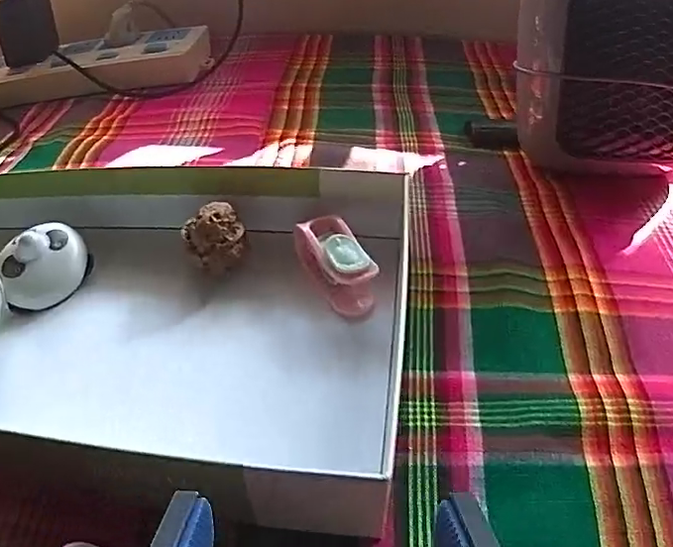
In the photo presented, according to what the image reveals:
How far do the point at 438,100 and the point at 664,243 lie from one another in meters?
0.188

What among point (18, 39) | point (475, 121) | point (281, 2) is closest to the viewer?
point (475, 121)

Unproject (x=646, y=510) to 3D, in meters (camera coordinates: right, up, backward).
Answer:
(0.102, -0.073, -0.168)

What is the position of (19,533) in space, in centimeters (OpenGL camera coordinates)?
(-10.3, -8.1, -16.4)

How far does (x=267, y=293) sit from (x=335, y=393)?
0.058 metres

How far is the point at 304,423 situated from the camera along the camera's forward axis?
19.8 centimetres

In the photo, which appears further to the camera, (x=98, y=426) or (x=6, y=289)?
(x=6, y=289)

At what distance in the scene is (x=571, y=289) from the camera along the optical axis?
9.84 inches

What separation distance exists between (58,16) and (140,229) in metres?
0.382

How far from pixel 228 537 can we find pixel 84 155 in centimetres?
26.6

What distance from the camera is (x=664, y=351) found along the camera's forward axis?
22.3cm

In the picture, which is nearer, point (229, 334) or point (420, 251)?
point (229, 334)

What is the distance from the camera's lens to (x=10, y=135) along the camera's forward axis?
0.400 meters

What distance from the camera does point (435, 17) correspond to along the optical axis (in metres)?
0.510

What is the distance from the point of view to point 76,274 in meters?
0.249

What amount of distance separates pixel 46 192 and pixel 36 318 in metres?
0.071

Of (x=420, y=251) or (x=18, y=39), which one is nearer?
(x=420, y=251)

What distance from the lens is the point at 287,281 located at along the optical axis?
0.826 ft

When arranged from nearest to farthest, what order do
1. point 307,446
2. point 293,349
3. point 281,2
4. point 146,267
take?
point 307,446, point 293,349, point 146,267, point 281,2

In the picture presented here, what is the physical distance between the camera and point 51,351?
0.738ft

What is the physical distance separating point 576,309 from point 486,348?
0.158ft

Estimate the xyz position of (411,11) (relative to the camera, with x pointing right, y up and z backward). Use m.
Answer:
(0.068, 0.236, -0.510)

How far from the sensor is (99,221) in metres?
0.282
